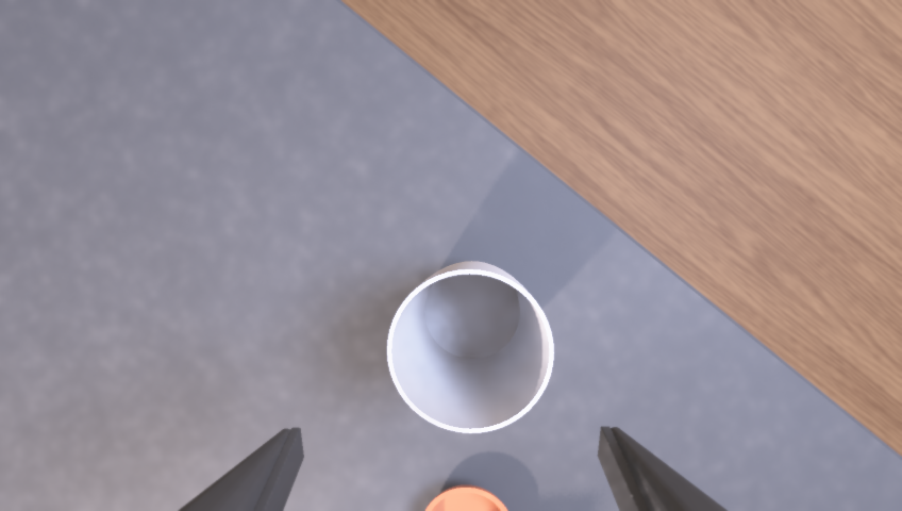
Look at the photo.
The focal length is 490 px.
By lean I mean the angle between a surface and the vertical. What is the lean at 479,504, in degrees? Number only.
90
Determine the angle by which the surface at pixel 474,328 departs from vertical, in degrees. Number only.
90
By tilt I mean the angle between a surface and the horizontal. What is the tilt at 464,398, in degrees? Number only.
88
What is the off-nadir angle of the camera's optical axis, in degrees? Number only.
5
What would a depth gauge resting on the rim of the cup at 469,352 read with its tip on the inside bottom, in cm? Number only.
8
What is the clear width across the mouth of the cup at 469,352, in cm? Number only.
6
